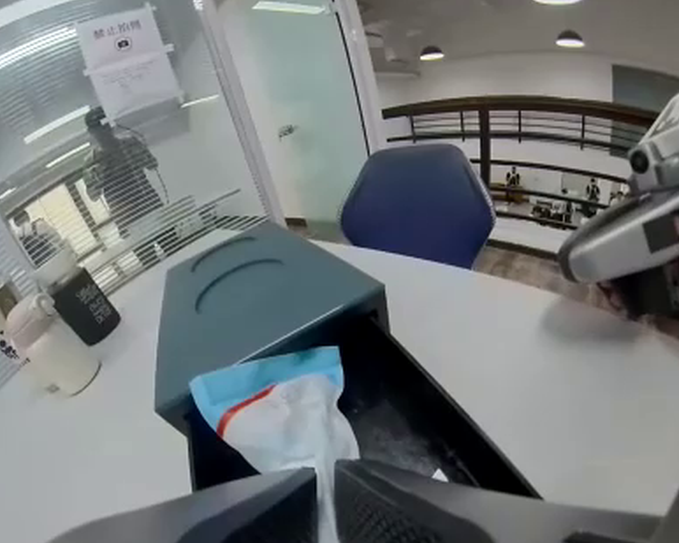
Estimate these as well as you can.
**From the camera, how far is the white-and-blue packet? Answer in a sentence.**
The distance between the lens and the white-and-blue packet is 11.1 centimetres.

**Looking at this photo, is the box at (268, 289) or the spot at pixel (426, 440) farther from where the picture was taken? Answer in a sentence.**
From the camera's viewpoint, the farther of the box at (268, 289) and the spot at pixel (426, 440) is the box at (268, 289).

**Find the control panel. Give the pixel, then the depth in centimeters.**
I'd need a view that shows the control panel, and this one doesn't.

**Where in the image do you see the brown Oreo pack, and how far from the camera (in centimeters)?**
The camera can't see the brown Oreo pack from here.

